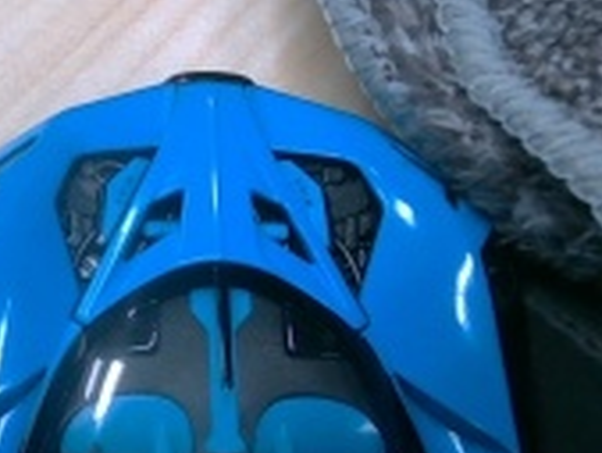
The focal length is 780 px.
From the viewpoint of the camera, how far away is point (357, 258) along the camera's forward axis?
0.083 m

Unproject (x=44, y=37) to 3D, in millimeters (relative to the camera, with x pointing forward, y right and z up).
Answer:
(120, -41, 31)

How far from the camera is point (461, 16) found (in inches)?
4.51

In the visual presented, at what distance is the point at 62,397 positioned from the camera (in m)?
0.071

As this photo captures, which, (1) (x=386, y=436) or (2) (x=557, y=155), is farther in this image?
(2) (x=557, y=155)

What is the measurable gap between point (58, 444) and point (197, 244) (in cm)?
2.4

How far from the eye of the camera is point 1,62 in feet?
0.382

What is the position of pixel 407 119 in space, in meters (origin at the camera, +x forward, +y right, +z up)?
(0.112, 0.014, 0.015)

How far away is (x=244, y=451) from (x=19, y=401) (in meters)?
0.022

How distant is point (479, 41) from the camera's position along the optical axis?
0.368 ft

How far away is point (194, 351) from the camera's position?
0.246 feet

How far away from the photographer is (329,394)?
7.6 cm

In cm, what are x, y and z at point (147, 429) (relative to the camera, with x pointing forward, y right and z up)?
(7.1, -1.4, -1.9)

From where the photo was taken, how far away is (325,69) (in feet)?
0.420

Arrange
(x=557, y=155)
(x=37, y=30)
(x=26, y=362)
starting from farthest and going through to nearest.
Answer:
(x=37, y=30)
(x=557, y=155)
(x=26, y=362)

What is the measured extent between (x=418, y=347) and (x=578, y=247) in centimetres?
2.1

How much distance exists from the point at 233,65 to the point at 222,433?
2.73 inches

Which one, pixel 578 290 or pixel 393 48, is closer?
pixel 578 290

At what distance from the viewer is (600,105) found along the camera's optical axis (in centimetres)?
10.4

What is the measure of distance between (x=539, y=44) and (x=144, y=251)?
6.4 centimetres

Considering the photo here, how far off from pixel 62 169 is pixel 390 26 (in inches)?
2.35

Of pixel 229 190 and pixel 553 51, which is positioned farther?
pixel 553 51

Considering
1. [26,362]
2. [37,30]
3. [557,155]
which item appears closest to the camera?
[26,362]
